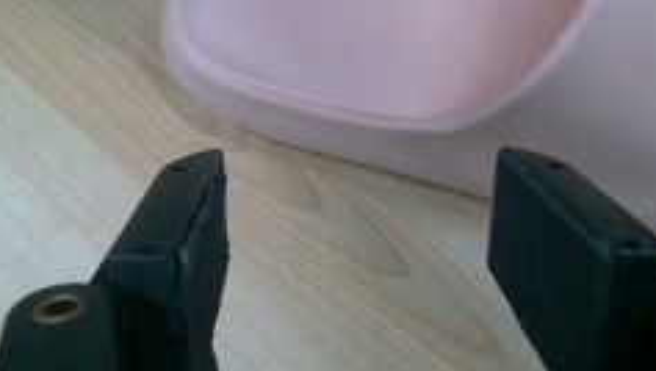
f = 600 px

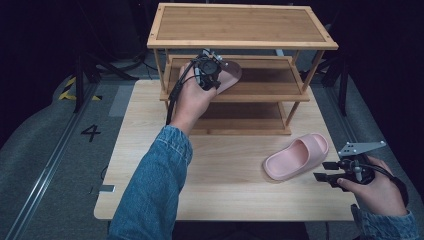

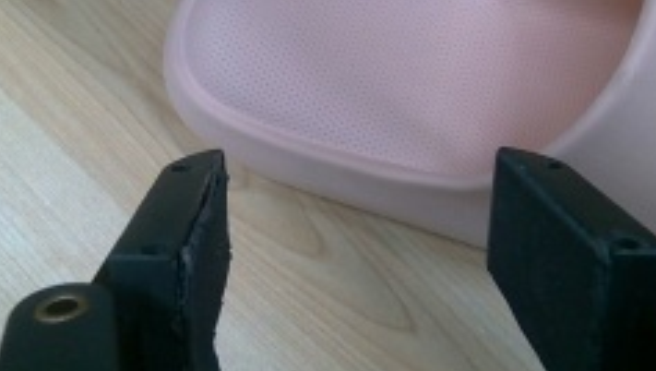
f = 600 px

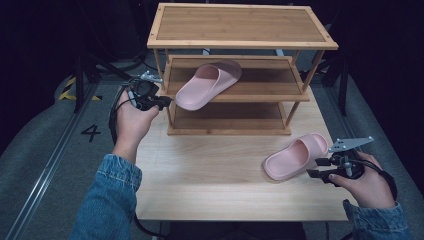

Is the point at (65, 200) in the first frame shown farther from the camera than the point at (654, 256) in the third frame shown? yep
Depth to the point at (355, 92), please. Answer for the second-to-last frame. 19.6 cm
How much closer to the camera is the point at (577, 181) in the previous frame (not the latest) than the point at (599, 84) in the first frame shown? 7.1 cm
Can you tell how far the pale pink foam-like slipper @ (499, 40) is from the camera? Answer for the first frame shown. 20.7 cm
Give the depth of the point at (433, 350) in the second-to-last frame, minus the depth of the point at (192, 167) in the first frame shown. 10.1 cm
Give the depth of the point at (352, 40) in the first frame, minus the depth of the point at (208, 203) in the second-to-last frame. 12.0 cm
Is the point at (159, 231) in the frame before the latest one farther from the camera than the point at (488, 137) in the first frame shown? nope
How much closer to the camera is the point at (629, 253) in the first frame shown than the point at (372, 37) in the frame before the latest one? 13.0 cm
